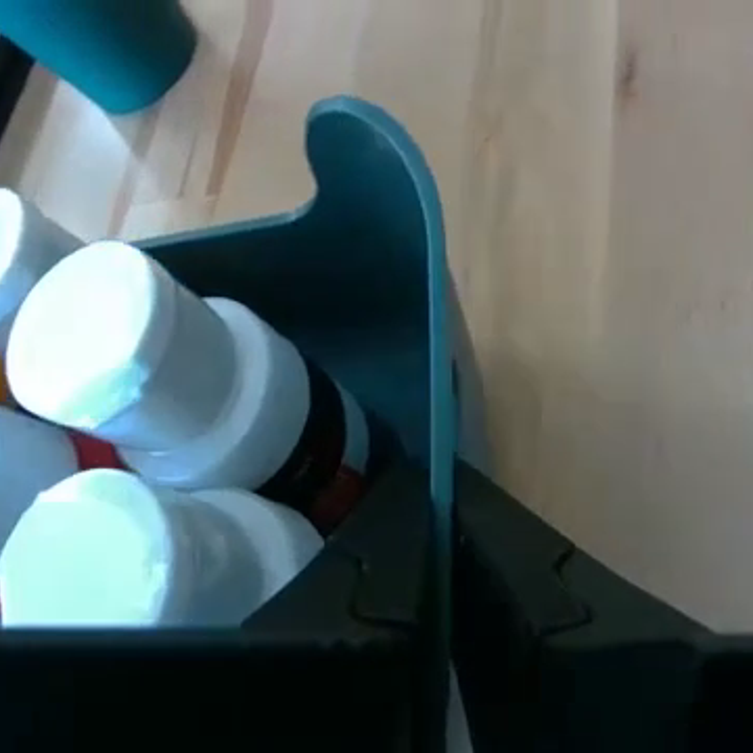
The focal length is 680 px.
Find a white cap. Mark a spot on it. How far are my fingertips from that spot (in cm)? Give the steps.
Where the fingertips would meet: pixel (441, 500), depth ≈ 11.0 cm
White cap: pixel (93, 379), depth ≈ 9.0 cm
Ahead = object depth - fingertip depth = 9.0 - 11.0 = -2.0 cm
Right of the fingertips ≈ -4.8 cm
Down from the fingertips ≈ -1.9 cm
Total distance = √(ahead² + right² + down²) = √((-2.0)² + (-4.8)² + (-1.9)²) = 5.5 cm
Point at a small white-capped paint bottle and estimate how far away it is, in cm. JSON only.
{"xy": [130, 553], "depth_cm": 8.0}
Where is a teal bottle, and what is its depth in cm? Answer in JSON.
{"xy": [116, 44], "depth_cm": 25.5}
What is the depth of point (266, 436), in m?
0.109
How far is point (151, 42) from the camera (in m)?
0.264
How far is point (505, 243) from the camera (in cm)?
19.0
